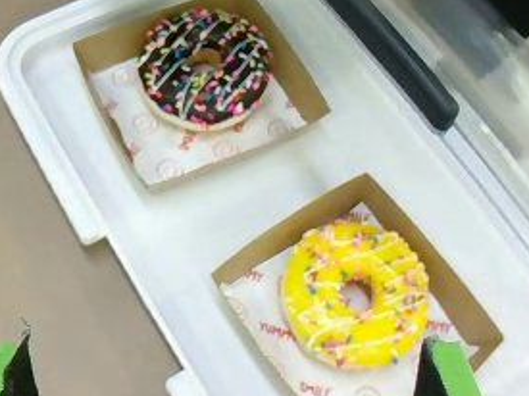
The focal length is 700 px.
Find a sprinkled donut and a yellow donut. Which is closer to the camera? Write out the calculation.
Sprinkled donut: pixel (204, 62), depth ~ 48.0 cm
Yellow donut: pixel (341, 254), depth ~ 41.9 cm
Comparison: 41.9 < 48.0
Closer: yellow donut
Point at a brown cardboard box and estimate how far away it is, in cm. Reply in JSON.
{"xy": [120, 43], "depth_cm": 49.9}
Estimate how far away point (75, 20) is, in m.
0.506
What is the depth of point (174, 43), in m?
0.484
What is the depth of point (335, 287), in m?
0.411
